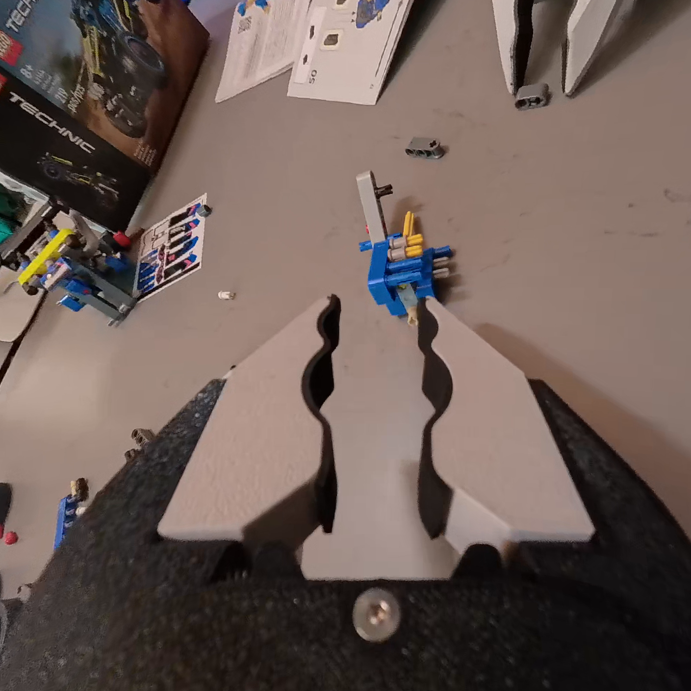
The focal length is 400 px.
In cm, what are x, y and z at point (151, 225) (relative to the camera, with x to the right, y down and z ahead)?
(-17.5, -11.1, 38.1)

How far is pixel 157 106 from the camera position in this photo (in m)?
0.409

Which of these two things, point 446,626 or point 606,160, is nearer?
point 446,626

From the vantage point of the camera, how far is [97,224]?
384mm

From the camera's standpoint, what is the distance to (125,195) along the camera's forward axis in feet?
1.289

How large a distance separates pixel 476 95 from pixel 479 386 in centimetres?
20.3

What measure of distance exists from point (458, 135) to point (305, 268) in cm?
11.6

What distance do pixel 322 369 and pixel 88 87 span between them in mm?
404

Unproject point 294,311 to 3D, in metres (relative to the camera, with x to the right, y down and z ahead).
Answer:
(-0.029, -0.021, 0.241)

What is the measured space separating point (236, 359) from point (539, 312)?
7.02 inches

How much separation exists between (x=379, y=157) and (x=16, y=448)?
38.9 cm

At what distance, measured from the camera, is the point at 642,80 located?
0.165m

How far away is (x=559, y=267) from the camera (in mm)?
160

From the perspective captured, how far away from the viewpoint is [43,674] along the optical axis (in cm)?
5.2

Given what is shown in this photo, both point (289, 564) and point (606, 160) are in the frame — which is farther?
point (606, 160)

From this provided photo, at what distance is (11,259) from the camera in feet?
1.086

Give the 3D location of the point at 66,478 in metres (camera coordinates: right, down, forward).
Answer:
(-0.202, 0.098, 0.313)

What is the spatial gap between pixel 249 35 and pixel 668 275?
42.9cm

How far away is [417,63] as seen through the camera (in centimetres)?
25.4

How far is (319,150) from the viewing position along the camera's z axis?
0.921 feet
